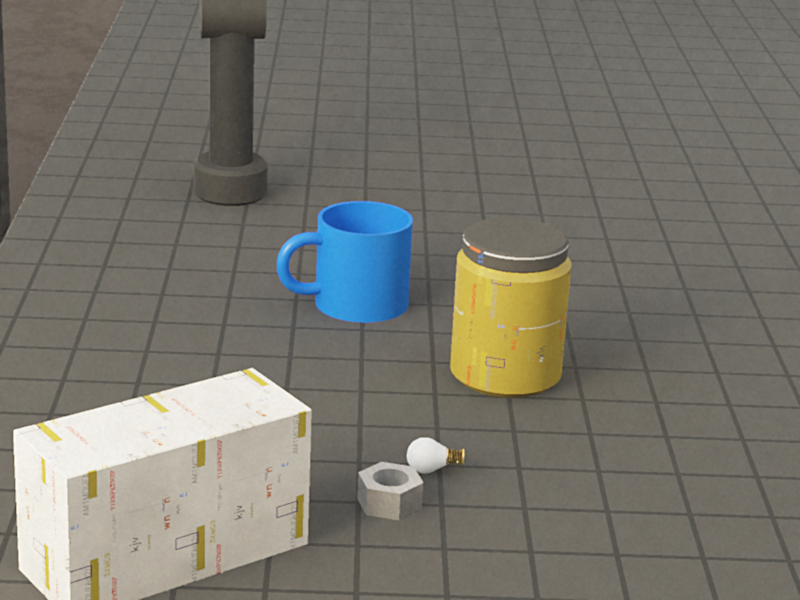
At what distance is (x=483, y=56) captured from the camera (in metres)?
2.249

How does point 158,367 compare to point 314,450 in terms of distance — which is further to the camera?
point 158,367

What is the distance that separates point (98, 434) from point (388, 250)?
1.441ft

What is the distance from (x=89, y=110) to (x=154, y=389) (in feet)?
2.228

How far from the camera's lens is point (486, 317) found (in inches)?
53.87

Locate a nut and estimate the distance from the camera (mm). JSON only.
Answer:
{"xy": [390, 491], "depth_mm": 1214}

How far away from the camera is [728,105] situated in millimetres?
2110

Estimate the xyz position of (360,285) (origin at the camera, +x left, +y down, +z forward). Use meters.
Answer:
(0.032, -0.012, 1.497)

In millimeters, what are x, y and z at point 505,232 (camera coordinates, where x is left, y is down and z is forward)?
(-79, -51, 1388)

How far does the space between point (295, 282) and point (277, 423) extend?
1.266ft

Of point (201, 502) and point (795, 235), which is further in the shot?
point (795, 235)

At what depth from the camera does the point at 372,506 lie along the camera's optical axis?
4.005ft

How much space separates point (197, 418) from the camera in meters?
1.129

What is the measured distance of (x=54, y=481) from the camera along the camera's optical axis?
1.070 m

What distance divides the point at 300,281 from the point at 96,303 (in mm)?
177

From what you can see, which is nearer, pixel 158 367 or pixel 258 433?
pixel 258 433

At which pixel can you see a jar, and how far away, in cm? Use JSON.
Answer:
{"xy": [510, 307], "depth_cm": 135.9}

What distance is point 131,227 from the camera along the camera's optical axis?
167.9cm

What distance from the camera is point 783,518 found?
4.090ft
